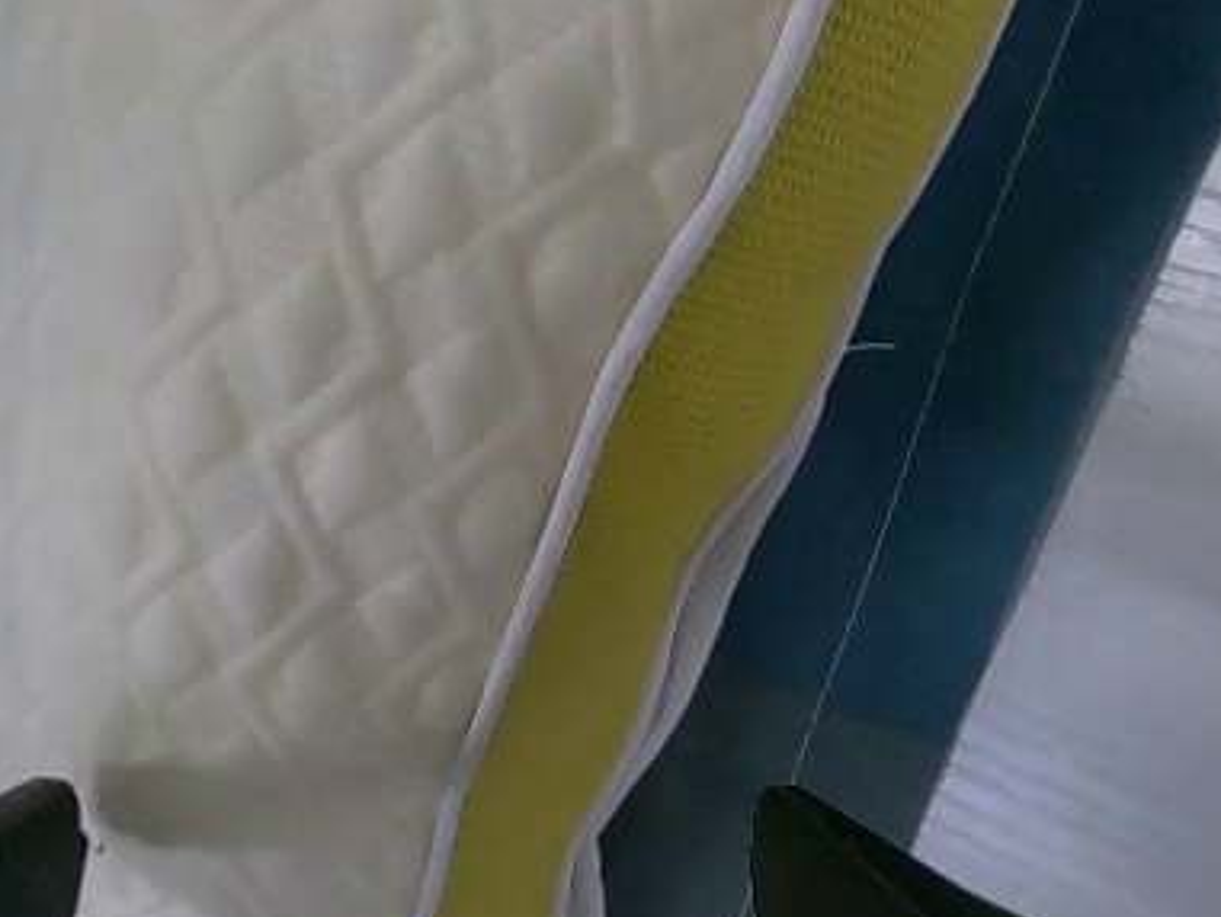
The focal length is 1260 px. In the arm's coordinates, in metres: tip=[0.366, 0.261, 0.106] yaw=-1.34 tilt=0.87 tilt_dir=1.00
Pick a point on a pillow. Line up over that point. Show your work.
Pillow: at (245, 344)
Going straight down, the gripper lands at: (429, 801)
Error right in the picture ≈ -0.007 m
Error up in the picture ≈ 0.054 m
Picture right, in the arm's axes = (cos(yaw), sin(yaw)) = (cos(-1.34), sin(-1.34)) = (0.229, -0.973)
Picture up, in the arm's axes = (-sin(yaw), cos(yaw)) = (0.973, 0.229)
Move = error right × picture right + error up × picture up = -0.007 × (0.229, -0.973) + 0.054 × (0.973, 0.229) = (0.051, 0.019) m
Goal = tip + move = (0.366, 0.261) + (0.051, 0.019) = (0.417, 0.280) m
Distance to move = √(0.051² + 0.019²) = 0.054 m
Lined up before the move (within 0.02 m)? 0.054 ≥ 0.02, so no
